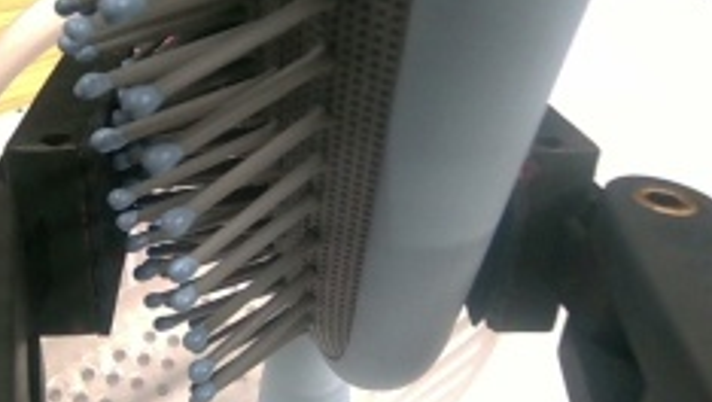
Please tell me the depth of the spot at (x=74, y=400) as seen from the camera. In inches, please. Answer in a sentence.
The estimated depth of the spot at (x=74, y=400) from the camera is 8.0 inches.
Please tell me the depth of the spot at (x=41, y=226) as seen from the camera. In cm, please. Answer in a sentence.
The spot at (x=41, y=226) appears at a camera distance of 7.8 centimetres.
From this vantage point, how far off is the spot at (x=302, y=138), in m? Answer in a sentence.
The spot at (x=302, y=138) sits 0.077 metres from the camera.
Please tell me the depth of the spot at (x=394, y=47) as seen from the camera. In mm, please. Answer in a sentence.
From where the picture was taken, the spot at (x=394, y=47) is about 63 millimetres away.
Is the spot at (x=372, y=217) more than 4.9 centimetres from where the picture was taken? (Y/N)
Y
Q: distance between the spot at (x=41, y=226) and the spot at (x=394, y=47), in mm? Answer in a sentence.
The real-world distance between the spot at (x=41, y=226) and the spot at (x=394, y=47) is approximately 49 millimetres.
